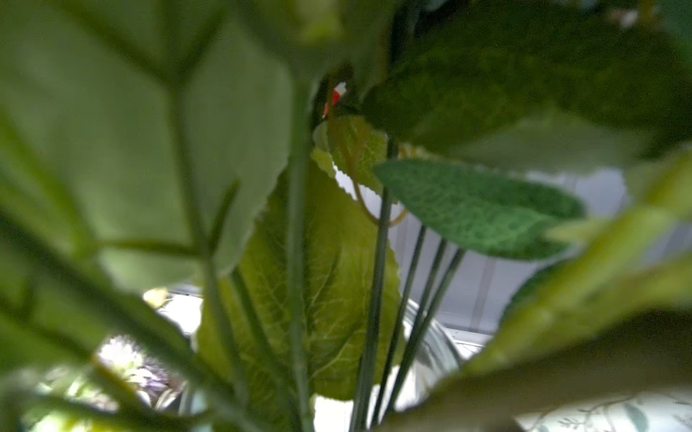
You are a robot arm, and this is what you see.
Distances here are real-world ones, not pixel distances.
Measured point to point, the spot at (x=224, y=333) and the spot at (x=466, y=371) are 75 millimetres apart.
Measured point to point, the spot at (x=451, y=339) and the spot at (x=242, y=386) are 169 millimetres apart.
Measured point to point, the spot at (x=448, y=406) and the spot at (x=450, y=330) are 341 millimetres apart.
